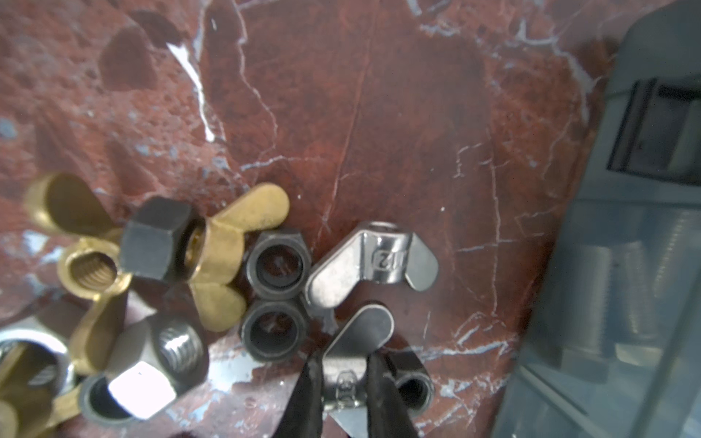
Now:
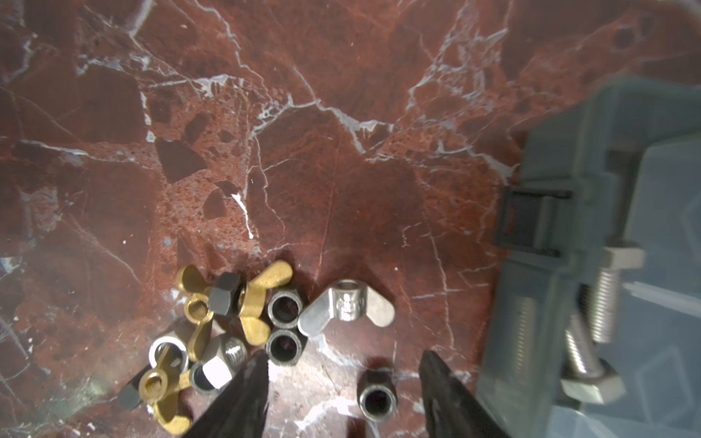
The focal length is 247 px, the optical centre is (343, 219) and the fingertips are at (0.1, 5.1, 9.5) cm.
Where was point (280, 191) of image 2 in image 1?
[272, 57]
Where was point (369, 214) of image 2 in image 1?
[416, 121]
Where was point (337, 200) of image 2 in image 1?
[370, 90]
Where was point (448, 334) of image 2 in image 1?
[492, 298]
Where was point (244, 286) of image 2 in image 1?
[198, 225]
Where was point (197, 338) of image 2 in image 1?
[93, 327]
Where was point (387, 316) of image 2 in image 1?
[429, 276]
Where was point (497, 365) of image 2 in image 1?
[561, 332]
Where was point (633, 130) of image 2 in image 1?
out of view
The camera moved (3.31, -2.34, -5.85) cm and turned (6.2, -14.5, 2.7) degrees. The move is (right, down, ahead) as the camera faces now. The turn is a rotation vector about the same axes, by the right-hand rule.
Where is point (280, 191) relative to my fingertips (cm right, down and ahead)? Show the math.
In image 1: (272, 57)
Lens distortion: small
Without the rotation = (272, 57) rotated by (-6.2, 14.5, -2.7) degrees = (332, 100)
Parallax in y = 100 − 191 = -91 px
Pixels from centre = 100 − 219 = -119 px
Depth = (focal length × move down − pixels from centre × move ahead) / parallax = (247 × (-2.34) − (-119) × (-5.85)) / (-91) = (-577.98 − 696.15) / (-91) = -1274.13 / (-91) = 14.0 cm
Right of the camera = (x − centre x) × depth / focal length = (280 − 343) × 14.0 / 247 = -3.6 cm
Down from the camera = (y − centre y) × depth / focal length = (191 − 219) × 14.0 / 247 = -1.6 cm
Offset = (right, down, depth) − fingertips = (-3.6, -1.6, 14.0) − (0.1, 5.1, 9.5) = (-3.7, -6.7, 4.5) cm
Is that point where the fingertips would close? no
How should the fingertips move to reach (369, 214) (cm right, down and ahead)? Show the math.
In image 1: (416, 121)
Lens distortion: small
Without the rotation = (416, 121) rotated by (-6.2, 14.5, -2.7) degrees = (482, 137)
Parallax in x = 482 − 369 = 113 px
Pixels from centre = 482 − 343 = 139 px
Depth = (focal length × move right − pixels from centre × move ahead) / parallax = (247 × 3.31 − 139 × (-5.85)) / 113 = (817.57 − (-813.15)) / 113 = 1630.72 / 113 = 14.4 cm
Right of the camera = (x − centre x) × depth / focal length = (369 − 343) × 14.4 / 247 = 1.5 cm
Down from the camera = (y − centre y) × depth / focal length = (214 − 219) × 14.4 / 247 = -0.3 cm
Offset = (right, down, depth) − fingertips = (1.5, -0.3, 14.4) − (0.1, 5.1, 9.5) = (1.4, -5.4, 4.9) cm
Is that point where the fingertips would close? no
